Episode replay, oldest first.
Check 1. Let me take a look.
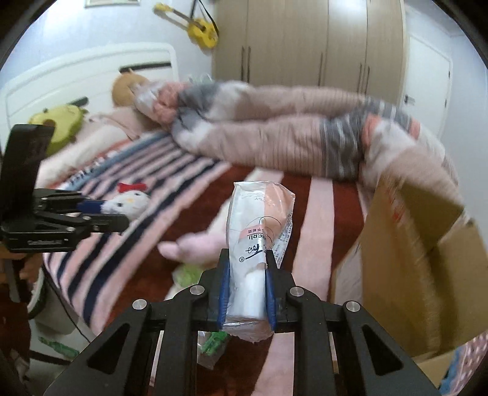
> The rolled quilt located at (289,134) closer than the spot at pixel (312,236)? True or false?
false
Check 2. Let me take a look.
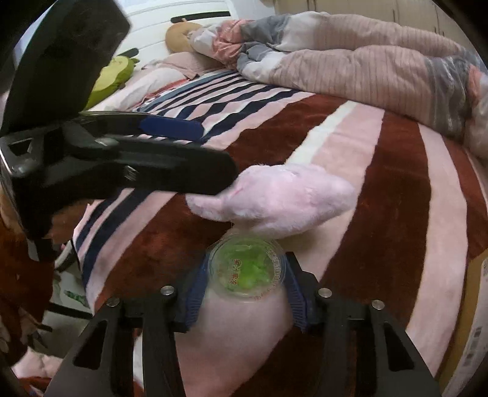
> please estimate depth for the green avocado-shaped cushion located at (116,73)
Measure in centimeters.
approximately 52 centimetres
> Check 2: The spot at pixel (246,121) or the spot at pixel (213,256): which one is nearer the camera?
the spot at pixel (213,256)
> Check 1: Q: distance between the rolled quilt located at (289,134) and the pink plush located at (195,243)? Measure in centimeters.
approximately 37 centimetres
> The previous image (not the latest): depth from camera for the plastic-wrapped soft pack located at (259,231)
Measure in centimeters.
approximately 12 centimetres
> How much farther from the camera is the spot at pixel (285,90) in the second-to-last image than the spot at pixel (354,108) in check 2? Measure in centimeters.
25 centimetres
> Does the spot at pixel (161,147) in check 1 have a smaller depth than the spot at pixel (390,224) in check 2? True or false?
false
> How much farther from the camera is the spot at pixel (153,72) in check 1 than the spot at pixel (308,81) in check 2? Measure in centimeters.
71 centimetres
